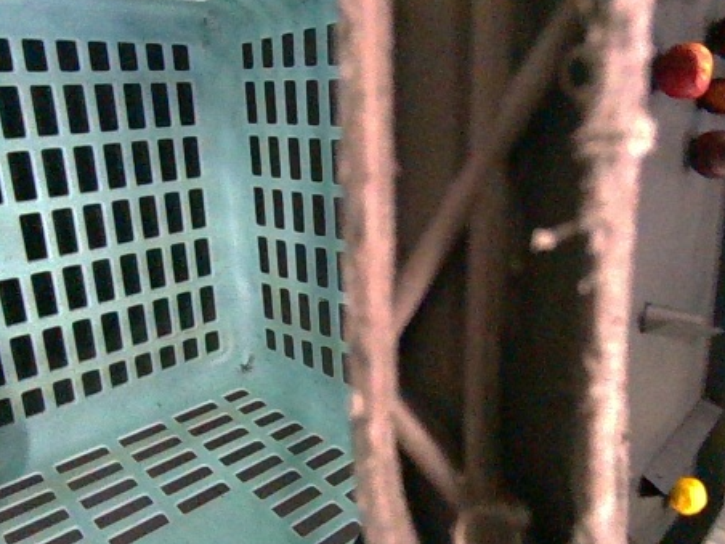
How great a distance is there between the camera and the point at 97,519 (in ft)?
0.871

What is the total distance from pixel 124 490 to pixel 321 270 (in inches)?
5.16

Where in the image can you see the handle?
[682, 321]

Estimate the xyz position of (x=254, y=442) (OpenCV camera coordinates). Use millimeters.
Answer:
(-53, 85, 321)

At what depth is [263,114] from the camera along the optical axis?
0.314 meters

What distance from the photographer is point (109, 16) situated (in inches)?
11.42

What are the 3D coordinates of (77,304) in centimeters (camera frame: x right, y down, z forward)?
(-13.5, 1.5, 31.3)

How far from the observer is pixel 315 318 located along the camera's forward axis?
1.075ft

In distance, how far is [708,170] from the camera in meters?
0.998

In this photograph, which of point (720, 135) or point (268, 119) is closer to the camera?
point (268, 119)

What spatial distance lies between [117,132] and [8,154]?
47 millimetres

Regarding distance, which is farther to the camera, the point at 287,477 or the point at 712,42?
the point at 712,42

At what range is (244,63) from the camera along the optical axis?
1.026 feet

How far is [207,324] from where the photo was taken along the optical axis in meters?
0.357

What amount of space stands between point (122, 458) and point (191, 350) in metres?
0.068

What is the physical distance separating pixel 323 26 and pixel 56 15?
0.111m

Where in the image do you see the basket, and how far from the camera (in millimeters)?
(105,211), 311 millimeters

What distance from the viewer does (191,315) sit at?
1.151ft

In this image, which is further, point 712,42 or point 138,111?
point 712,42
